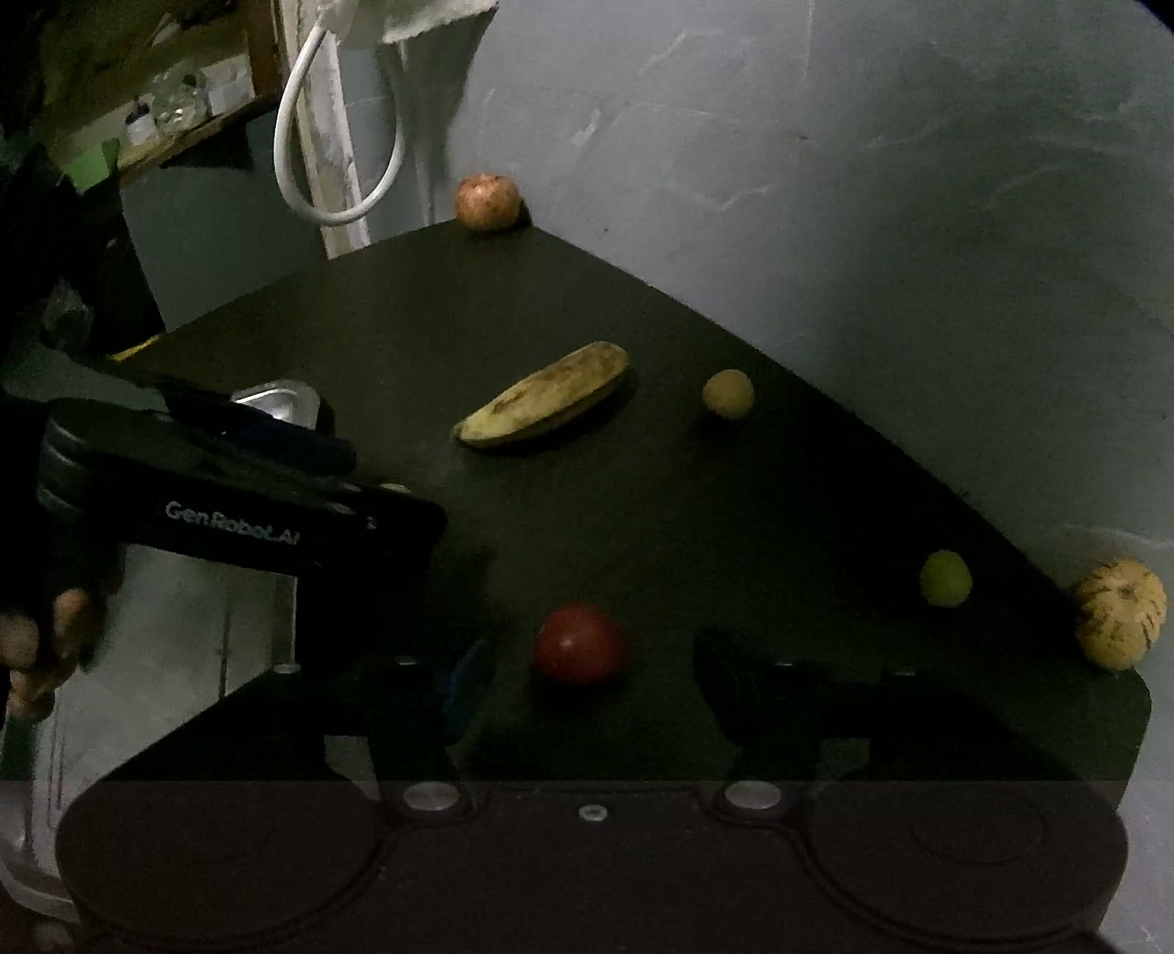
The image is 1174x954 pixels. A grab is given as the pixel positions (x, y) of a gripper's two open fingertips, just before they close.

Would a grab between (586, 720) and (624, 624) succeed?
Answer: Yes

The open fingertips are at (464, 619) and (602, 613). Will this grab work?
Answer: No

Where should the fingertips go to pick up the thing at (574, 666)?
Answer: [[509, 666], [655, 658]]

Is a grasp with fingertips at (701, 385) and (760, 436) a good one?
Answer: Yes

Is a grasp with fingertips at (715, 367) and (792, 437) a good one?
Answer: No

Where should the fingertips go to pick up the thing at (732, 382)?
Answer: [[681, 401], [768, 420]]

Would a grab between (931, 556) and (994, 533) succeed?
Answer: No

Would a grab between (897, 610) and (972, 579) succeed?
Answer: Yes

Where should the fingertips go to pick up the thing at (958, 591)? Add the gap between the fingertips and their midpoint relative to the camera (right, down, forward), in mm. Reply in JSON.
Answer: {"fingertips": [[890, 545], [980, 641]], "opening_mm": 63, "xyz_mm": [151, 40, 208]}

